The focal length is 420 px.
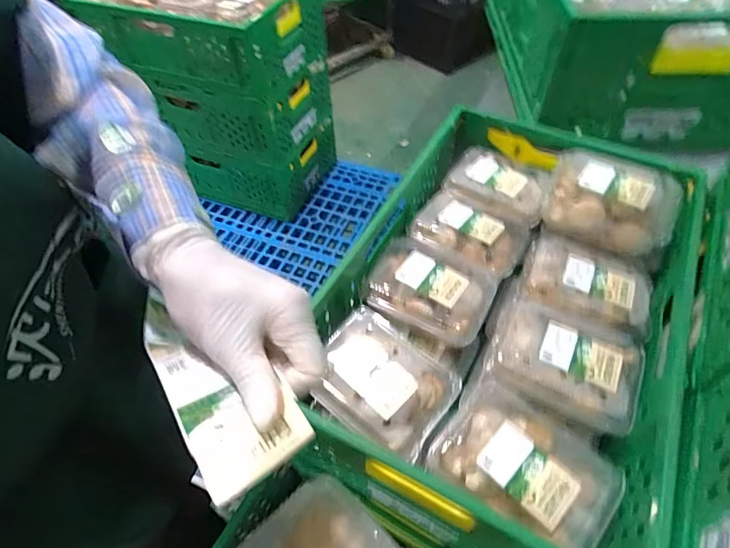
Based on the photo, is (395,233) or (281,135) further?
(281,135)

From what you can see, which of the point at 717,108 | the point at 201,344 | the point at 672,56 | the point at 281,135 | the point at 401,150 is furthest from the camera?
the point at 401,150

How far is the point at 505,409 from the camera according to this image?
1.601 feet

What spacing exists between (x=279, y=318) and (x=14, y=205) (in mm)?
158

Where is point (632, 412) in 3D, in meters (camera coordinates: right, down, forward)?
(0.306, 0.158, 0.481)

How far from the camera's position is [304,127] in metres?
1.388

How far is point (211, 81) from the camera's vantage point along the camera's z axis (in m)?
1.142

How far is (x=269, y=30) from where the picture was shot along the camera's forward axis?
107.1 centimetres

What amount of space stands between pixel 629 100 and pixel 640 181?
18.5cm

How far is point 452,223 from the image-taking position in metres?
0.664

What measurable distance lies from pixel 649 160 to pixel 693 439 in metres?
0.451

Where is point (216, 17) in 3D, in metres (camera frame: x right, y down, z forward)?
(-0.365, -0.631, 1.039)

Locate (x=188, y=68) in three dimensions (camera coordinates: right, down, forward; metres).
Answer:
(-0.477, -0.556, 1.139)

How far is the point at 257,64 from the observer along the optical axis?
107.9 cm

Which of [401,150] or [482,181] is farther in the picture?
[401,150]

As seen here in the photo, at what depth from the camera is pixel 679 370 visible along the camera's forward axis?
474mm

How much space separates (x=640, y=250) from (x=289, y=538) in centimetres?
59.6

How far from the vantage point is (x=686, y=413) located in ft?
1.398

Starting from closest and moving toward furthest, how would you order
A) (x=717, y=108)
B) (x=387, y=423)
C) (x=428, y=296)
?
(x=387, y=423), (x=428, y=296), (x=717, y=108)

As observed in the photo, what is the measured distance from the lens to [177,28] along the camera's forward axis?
3.491 ft

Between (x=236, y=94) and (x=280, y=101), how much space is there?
128mm

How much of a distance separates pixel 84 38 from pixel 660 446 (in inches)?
24.69

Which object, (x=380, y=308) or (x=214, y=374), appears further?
(x=380, y=308)
